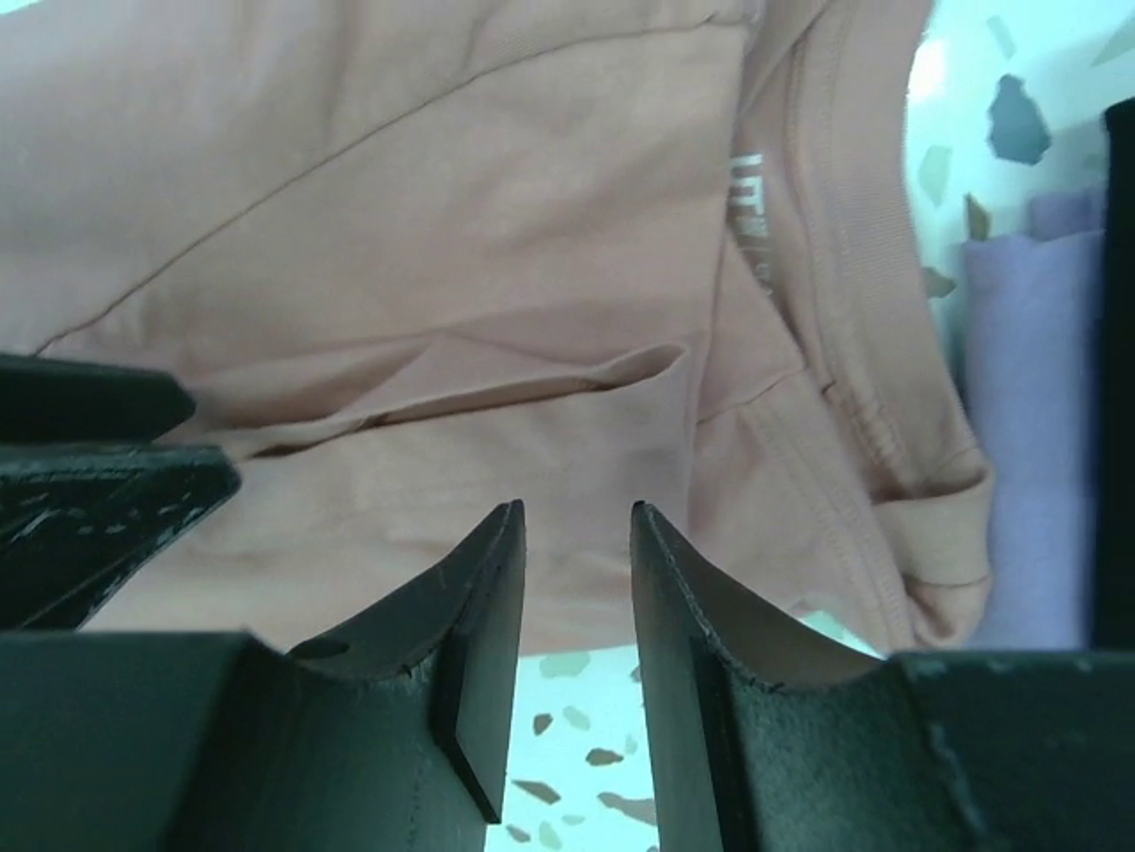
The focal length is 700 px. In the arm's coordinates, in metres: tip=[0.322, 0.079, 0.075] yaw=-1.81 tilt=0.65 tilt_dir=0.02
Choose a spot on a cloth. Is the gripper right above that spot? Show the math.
Cloth: pixel (1034, 283)
Where the gripper would land: (604, 469)
Offset right in the image ~ 0.098 m
Offset up in the image ~ 0.049 m
Image right, in the arm's axes = (cos(yaw), sin(yaw)) = (cos(-1.81), sin(-1.81)) = (-0.237, -0.972)
Image up, in the arm's axes = (-sin(yaw), cos(yaw)) = (0.972, -0.237)
Move = offset right * image right + offset up * image up = 0.098 * (-0.237, -0.972) + 0.049 * (0.972, -0.237) = (0.024, -0.107) m
Target = tip + move = (0.322, 0.079) + (0.024, -0.107) = (0.346, -0.028) m
Length of the move = sqrt(0.024**2 + (-0.107)**2) = 0.110 m
Lined up (within 0.02 m)? 0.110 >= 0.02, so no
